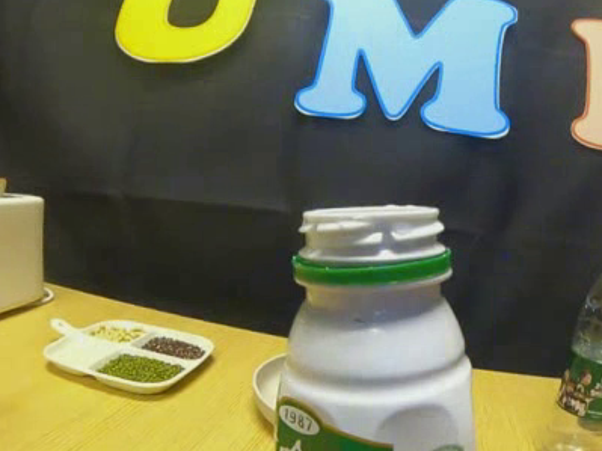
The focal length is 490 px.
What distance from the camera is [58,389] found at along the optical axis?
0.429 m

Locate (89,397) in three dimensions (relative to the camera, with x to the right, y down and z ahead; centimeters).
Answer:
(-21.1, 18.0, 42.2)

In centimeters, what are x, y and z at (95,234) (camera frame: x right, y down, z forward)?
(-42.0, 1.1, 95.3)

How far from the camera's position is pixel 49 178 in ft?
3.242

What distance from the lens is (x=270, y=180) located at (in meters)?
0.858

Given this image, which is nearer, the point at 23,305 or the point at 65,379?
the point at 65,379

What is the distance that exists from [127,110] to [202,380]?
0.672 metres

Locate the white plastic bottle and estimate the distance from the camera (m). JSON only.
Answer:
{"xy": [376, 442], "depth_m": 0.092}

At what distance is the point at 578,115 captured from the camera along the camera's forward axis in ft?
2.542

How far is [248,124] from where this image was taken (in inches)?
34.15

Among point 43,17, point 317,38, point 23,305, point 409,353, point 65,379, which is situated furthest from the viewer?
point 43,17

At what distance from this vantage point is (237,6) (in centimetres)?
88.1

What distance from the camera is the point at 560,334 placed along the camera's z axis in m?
0.782

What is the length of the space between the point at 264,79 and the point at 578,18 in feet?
2.005

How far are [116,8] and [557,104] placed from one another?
940mm

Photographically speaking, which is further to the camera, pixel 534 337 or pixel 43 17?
pixel 43 17

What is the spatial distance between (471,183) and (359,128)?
21.8 centimetres

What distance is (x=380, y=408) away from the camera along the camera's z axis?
93mm
